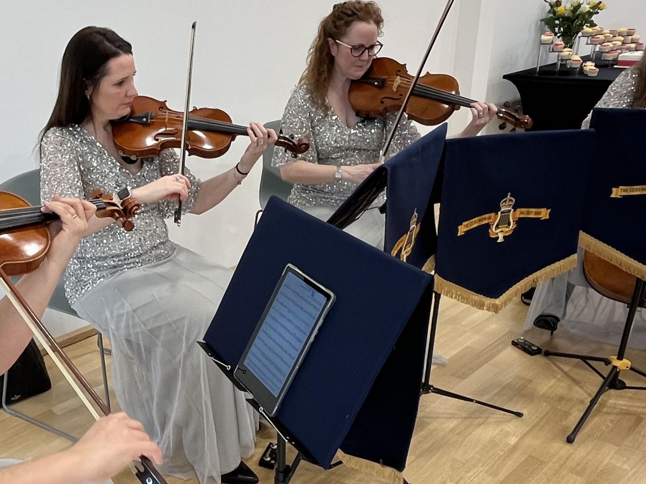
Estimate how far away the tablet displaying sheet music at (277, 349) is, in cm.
126.7
